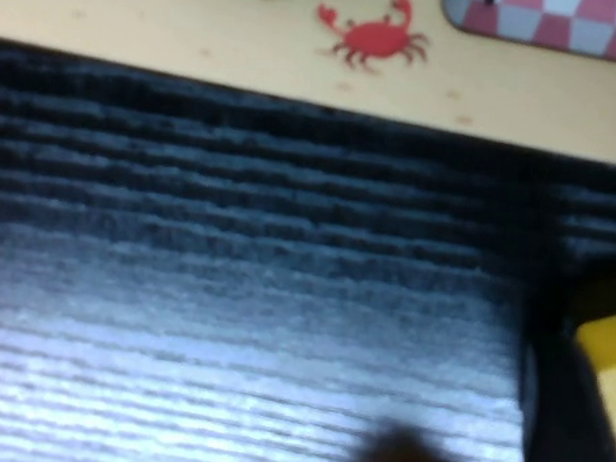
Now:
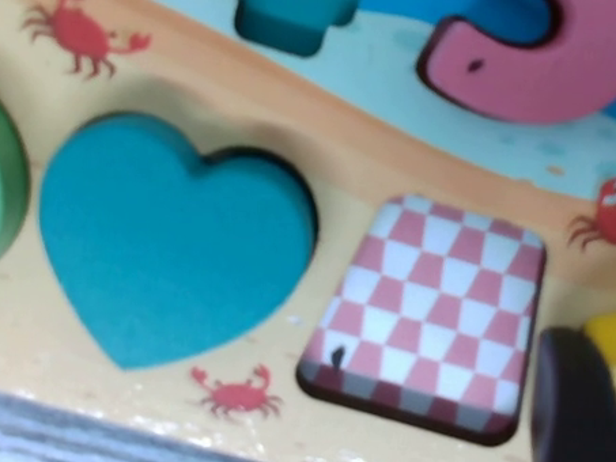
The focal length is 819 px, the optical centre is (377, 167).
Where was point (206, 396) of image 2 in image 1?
[338, 41]
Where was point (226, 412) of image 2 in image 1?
[363, 60]
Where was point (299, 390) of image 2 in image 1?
[448, 25]
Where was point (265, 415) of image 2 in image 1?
[409, 59]
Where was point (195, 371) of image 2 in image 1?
[322, 10]
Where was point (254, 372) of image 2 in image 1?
[393, 5]
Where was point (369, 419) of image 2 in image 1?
[535, 55]
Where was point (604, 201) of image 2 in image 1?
out of view
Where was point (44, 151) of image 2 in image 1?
out of view
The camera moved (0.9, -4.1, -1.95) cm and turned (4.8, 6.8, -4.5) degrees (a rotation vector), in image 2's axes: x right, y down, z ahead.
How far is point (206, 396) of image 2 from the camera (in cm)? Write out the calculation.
Match in image 1: (338, 41)
Lens distortion: small
Without the rotation = (338, 41) rotated by (-4.8, -6.8, 4.5) degrees = (248, 103)
Shift in y = 103 - 396 = -293 px
Pixels from centre = 103 - 167 = -64 px
Depth = (focal length * move down - pixels from centre * move ahead) / shift = (819 * (-4.1) - (-64) * (-1.95)) / (-293) = (-3357.9 - 124.8) / (-293) = -3482.7 / (-293) = 11.9 cm
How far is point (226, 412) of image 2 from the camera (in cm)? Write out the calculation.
Match in image 1: (363, 60)
Lens distortion: small
Without the rotation = (363, 60) rotated by (-4.8, -6.8, 4.5) degrees = (271, 124)
Shift in y = 124 - 412 = -288 px
Pixels from centre = 124 - 167 = -43 px
Depth = (focal length * move down - pixels from centre * move ahead) / shift = (819 * (-4.1) - (-43) * (-1.95)) / (-288) = (-3357.9 - 83.85) / (-288) = -3441.75 / (-288) = 12.0 cm
